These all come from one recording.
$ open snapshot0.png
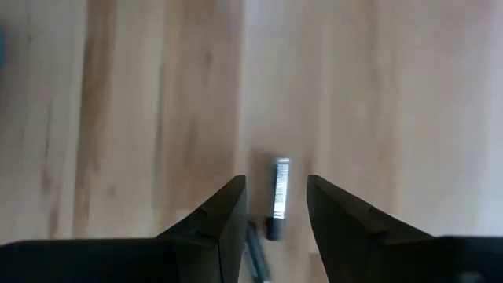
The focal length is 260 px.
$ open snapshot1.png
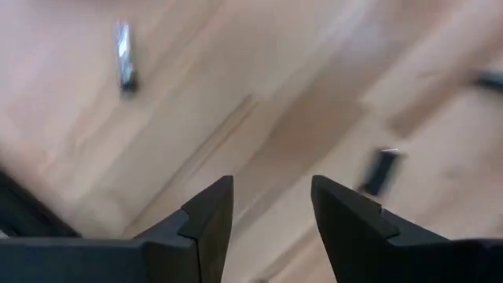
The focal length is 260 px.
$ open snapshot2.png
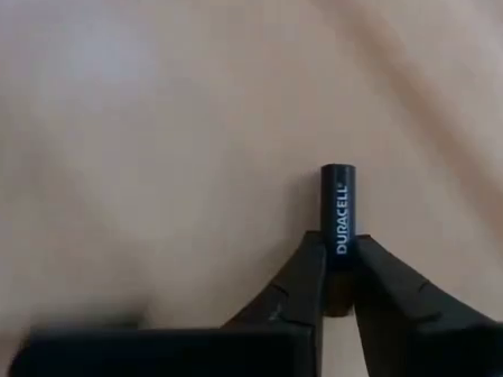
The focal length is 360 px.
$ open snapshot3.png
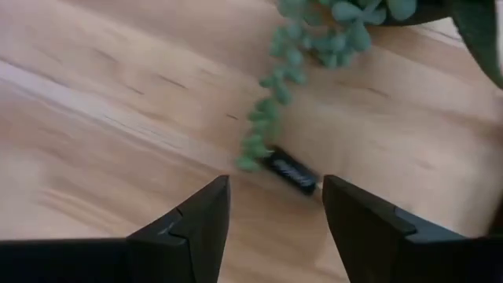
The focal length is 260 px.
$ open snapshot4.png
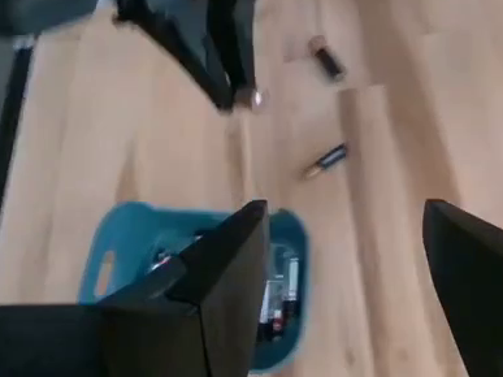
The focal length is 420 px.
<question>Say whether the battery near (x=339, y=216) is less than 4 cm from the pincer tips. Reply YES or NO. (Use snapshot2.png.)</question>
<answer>YES</answer>
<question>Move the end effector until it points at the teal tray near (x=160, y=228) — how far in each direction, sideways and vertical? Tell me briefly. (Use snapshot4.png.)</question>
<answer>13.4 cm to the left and 12.7 cm down, roughly.</answer>
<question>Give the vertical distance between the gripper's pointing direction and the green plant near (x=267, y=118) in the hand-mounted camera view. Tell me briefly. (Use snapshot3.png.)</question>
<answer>Moving 1.6 cm up aligns it.</answer>
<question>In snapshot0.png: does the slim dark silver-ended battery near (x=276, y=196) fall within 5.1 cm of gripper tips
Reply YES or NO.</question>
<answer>YES</answer>
